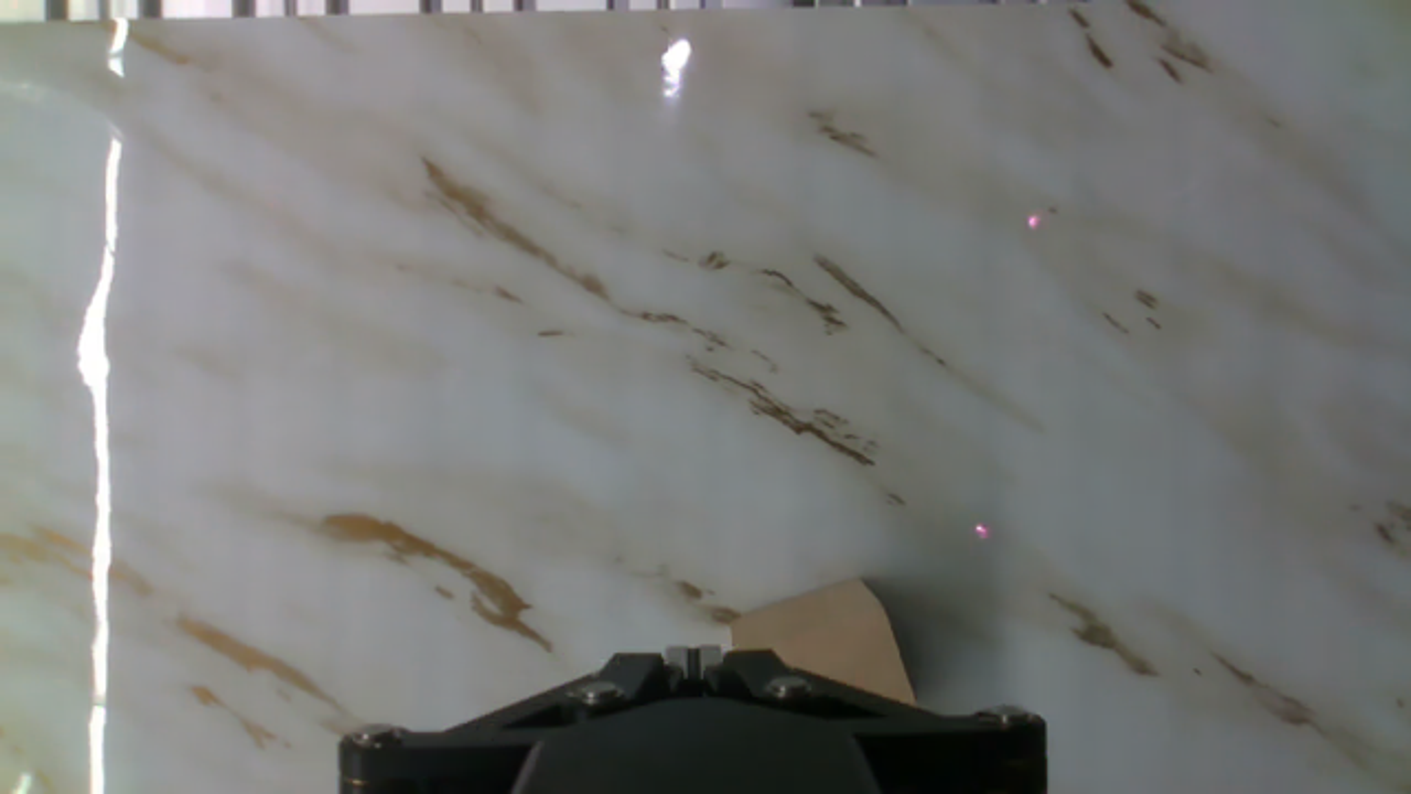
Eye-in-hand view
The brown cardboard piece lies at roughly 0.352 m from the camera.
